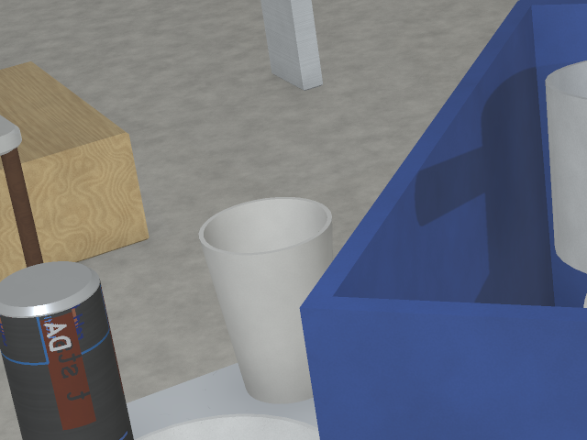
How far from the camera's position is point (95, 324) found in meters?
0.907

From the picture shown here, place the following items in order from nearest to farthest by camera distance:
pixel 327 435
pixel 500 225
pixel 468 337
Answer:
pixel 468 337 → pixel 327 435 → pixel 500 225

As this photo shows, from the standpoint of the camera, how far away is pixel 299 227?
1.004m

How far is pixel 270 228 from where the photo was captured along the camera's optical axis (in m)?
1.010

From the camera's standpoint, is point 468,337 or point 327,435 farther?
point 327,435

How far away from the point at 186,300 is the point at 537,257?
1890mm

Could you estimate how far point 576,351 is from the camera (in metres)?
0.591

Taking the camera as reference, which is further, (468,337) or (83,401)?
(83,401)

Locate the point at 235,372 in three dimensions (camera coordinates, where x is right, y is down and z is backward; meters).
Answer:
(-0.039, 0.102, -1.033)

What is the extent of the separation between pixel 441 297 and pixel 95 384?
0.241m

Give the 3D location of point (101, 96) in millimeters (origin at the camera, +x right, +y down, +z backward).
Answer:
(-490, -315, -3956)

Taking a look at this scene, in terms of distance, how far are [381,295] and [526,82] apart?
0.966 feet

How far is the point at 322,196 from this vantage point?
317.9cm

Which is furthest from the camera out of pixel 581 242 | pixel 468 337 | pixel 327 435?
pixel 581 242

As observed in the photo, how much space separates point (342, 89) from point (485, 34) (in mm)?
468

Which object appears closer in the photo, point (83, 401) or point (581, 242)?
point (581, 242)

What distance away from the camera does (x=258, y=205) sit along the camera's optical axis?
100.5 cm

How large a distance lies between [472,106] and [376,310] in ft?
0.790

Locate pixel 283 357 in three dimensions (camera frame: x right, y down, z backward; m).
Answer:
(-0.006, 0.086, -0.969)

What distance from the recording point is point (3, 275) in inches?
117.48

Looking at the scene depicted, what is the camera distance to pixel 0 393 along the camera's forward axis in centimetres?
261.0

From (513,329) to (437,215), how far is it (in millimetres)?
180

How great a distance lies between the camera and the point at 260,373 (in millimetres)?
980
